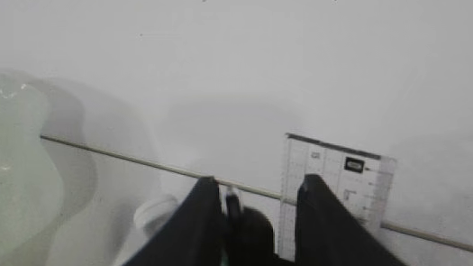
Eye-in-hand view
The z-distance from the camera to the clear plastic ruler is 0.12 metres.
